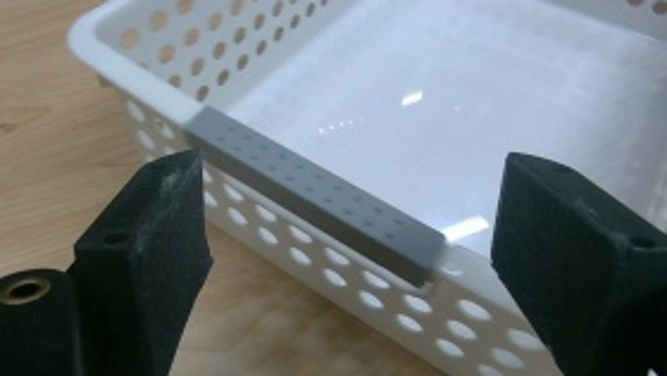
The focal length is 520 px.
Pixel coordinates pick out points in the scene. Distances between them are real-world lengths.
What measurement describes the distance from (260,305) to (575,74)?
22.5 centimetres

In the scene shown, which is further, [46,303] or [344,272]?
[344,272]

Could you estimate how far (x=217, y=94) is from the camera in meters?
0.249

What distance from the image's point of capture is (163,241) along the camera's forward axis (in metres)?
0.077

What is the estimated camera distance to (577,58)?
312 mm

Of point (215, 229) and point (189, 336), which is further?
point (215, 229)

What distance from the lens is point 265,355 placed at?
0.188 metres

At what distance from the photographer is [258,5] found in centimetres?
24.6

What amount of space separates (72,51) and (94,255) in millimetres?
122

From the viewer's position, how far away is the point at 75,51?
0.534 ft

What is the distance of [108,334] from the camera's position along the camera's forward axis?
71 mm

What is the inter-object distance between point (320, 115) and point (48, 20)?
0.609 feet

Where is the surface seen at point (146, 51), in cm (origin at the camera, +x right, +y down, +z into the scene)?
(-7.4, -5.4, 19.8)

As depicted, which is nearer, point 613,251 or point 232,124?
point 613,251

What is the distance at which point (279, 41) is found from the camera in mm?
275

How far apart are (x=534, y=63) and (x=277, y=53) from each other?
5.93 inches

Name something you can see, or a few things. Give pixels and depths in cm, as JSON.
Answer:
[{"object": "grey strip", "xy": [313, 201], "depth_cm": 13.4}]

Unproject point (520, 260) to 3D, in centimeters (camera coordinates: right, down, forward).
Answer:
(3.3, 1.3, 9.5)
